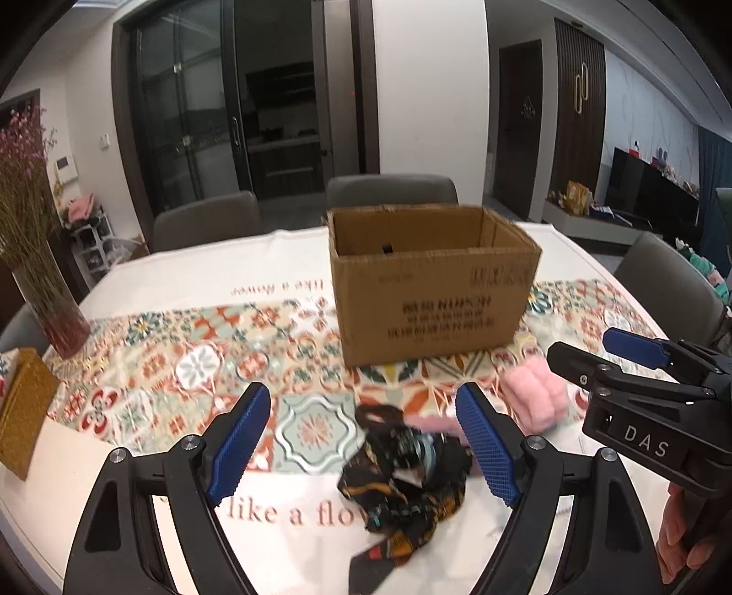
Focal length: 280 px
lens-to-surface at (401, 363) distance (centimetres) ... 35.3
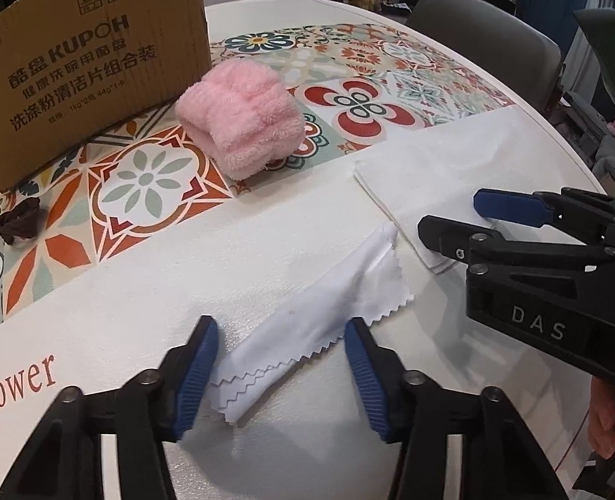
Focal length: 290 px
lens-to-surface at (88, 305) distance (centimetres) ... 11.8
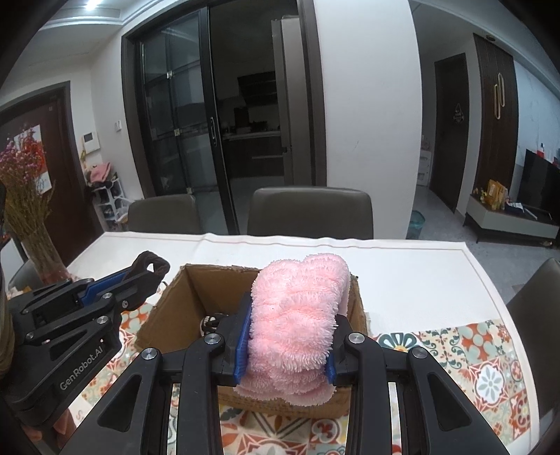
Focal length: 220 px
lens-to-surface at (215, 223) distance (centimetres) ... 183.4
